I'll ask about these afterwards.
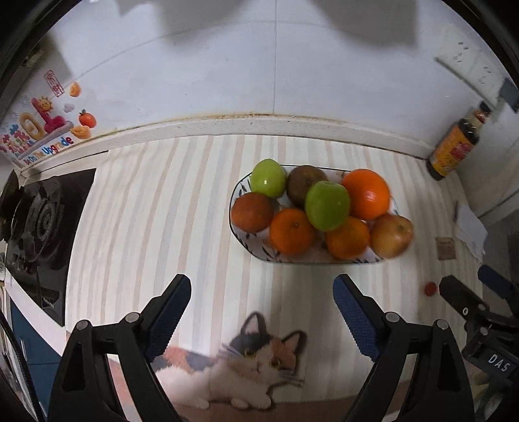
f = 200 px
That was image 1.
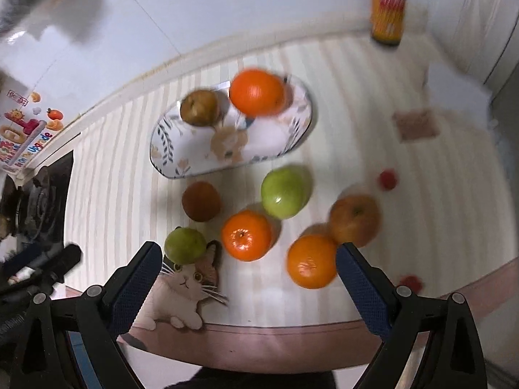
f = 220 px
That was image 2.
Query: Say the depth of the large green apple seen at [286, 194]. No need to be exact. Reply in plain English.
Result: 245 millimetres, roughly.
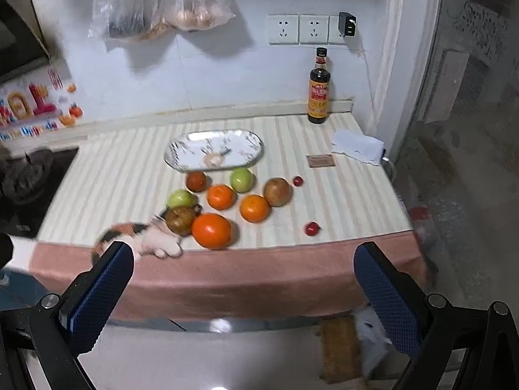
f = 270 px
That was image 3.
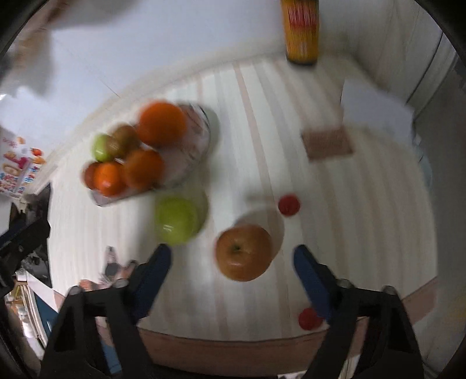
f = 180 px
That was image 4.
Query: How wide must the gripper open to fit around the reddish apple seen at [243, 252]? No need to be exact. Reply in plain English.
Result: Around 60 millimetres, I'd say.
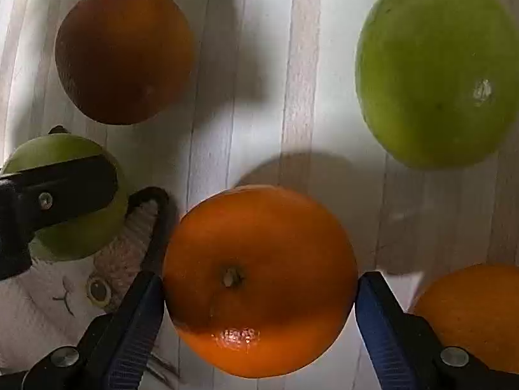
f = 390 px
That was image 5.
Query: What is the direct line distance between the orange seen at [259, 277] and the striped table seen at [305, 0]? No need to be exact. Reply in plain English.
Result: About 109 millimetres apart.
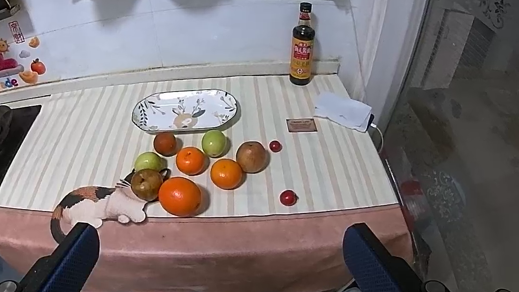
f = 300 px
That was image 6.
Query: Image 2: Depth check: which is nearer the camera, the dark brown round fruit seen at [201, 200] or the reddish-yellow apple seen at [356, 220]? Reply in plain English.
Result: Going with the reddish-yellow apple.
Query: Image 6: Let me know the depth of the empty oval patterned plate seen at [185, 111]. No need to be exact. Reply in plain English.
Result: Maybe 771 millimetres.
